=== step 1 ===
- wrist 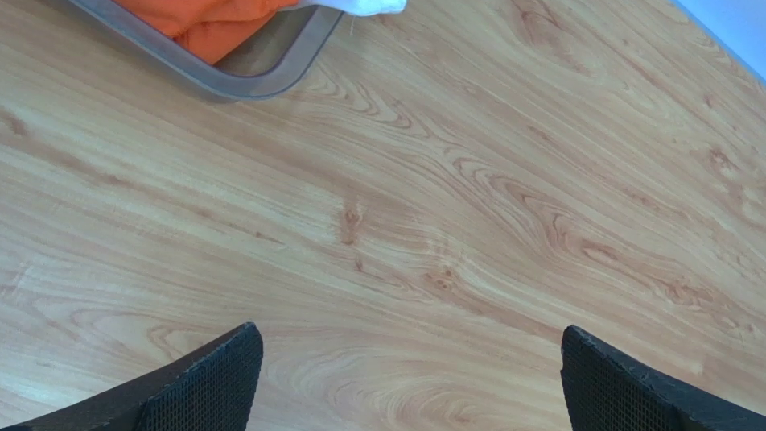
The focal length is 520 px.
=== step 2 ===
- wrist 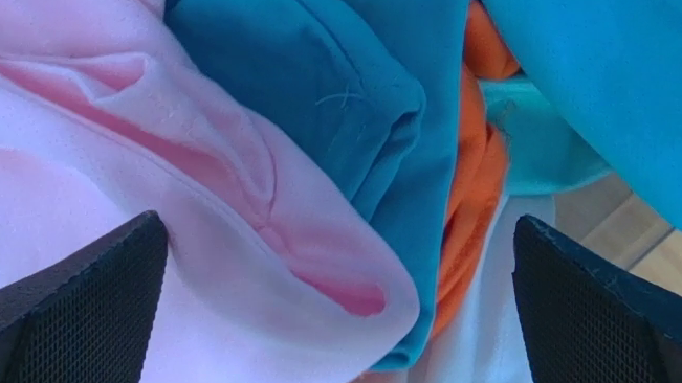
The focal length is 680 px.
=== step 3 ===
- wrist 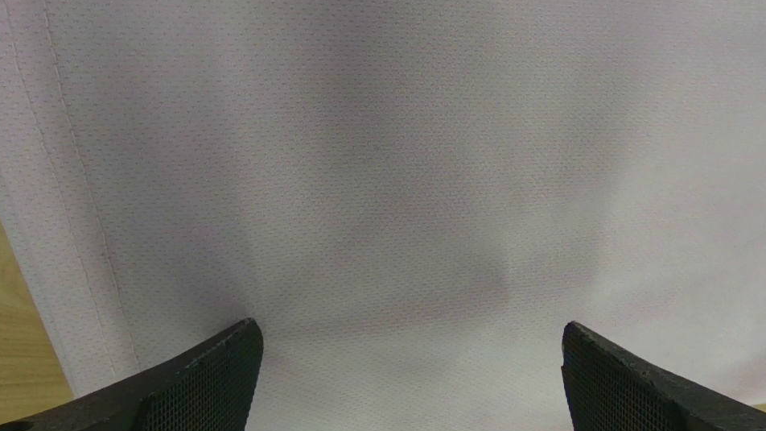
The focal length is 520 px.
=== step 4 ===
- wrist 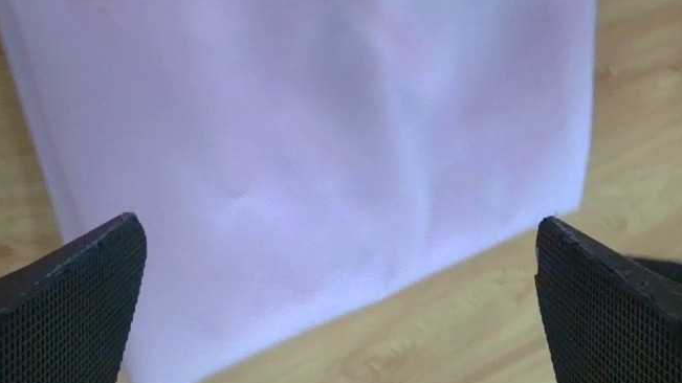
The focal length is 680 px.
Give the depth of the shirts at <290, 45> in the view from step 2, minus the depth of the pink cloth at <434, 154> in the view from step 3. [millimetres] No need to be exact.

35

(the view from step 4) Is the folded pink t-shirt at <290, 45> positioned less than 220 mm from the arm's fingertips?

yes

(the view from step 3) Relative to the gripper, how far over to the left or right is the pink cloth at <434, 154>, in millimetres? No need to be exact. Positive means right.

+7

